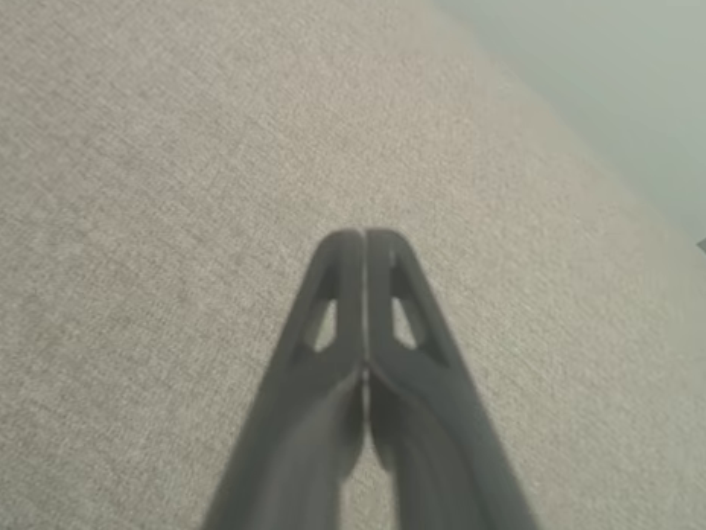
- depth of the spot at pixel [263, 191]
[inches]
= 9.7
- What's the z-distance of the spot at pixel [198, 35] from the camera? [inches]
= 10.4
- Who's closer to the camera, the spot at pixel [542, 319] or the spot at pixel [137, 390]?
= spot at pixel [137, 390]
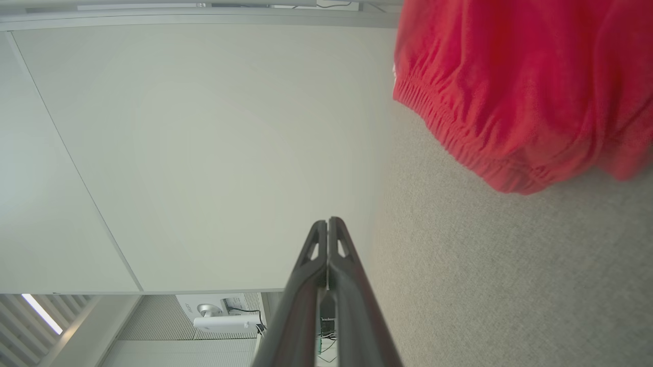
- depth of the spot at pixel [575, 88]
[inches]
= 3.5
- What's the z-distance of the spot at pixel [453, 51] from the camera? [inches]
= 4.9
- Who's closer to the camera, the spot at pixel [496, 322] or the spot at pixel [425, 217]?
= spot at pixel [496, 322]
